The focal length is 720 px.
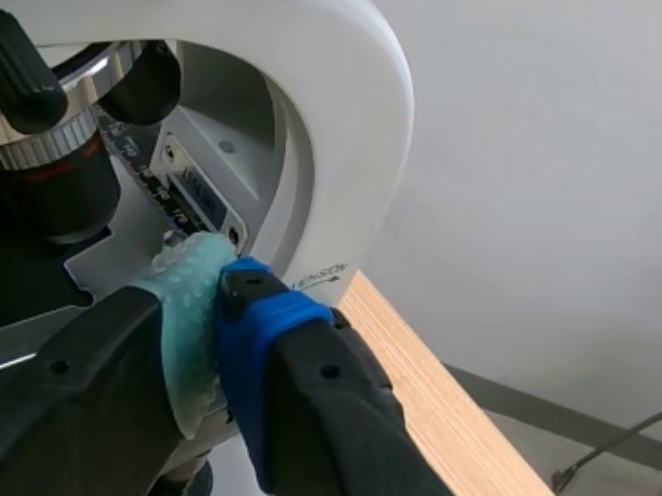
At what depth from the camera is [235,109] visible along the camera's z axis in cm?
22.5

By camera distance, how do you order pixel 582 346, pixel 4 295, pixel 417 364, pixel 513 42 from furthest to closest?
pixel 582 346 → pixel 513 42 → pixel 417 364 → pixel 4 295

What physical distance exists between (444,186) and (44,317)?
1028 millimetres

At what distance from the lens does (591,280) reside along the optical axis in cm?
126.8

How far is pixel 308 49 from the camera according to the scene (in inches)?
5.81

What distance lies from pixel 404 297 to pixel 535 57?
48.2cm

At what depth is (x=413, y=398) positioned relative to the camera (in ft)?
1.497

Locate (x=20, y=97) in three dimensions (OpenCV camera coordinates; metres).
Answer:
(-0.039, -0.019, 0.088)

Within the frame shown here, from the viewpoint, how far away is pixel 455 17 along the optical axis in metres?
0.982

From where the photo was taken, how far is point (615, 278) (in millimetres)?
1265

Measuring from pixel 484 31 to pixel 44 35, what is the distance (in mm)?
956

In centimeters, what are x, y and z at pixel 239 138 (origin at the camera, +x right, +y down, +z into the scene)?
(-2.9, -3.4, 22.5)

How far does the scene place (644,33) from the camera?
998mm

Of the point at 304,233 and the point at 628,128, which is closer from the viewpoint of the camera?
the point at 304,233

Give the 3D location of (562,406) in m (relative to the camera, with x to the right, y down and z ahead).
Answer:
(0.480, 0.330, 1.501)

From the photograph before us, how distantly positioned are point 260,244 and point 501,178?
98.5 centimetres

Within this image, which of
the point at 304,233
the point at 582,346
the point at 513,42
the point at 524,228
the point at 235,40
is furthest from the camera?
the point at 582,346

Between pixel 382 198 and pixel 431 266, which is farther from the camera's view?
pixel 431 266

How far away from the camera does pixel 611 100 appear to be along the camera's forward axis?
1.061 meters

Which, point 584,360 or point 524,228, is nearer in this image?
point 524,228

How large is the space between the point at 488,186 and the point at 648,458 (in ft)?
2.849

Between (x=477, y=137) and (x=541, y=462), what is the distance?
30.07 inches

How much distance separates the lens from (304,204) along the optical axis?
197 mm
